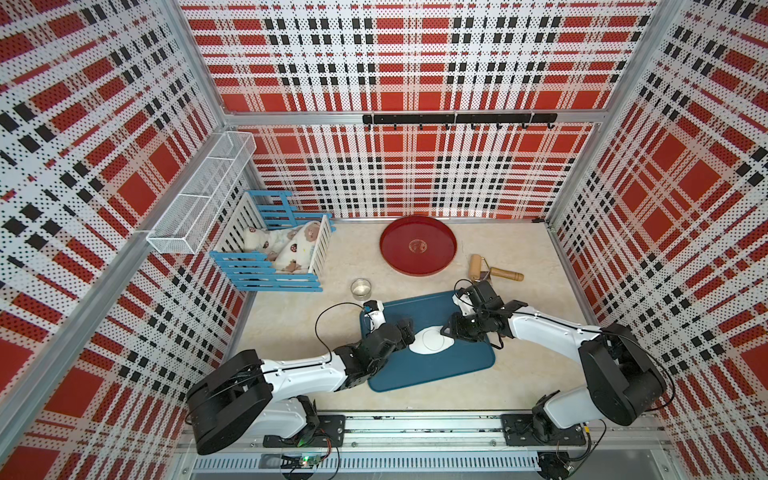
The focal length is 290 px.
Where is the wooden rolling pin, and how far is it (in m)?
(479, 270), 1.052 m
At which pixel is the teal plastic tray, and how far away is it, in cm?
(363, 317), 94.7 cm
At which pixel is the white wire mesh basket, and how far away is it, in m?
(184, 224), 0.705 m
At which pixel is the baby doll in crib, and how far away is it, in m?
(290, 249), 1.055 m
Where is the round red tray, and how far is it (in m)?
(423, 246), 1.143 m
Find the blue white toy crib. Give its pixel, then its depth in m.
(261, 244), 1.059 m
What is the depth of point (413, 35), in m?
0.760
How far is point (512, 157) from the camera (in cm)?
106.3
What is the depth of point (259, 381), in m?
0.464
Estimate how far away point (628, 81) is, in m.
0.822
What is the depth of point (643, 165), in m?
0.809
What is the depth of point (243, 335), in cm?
93.0
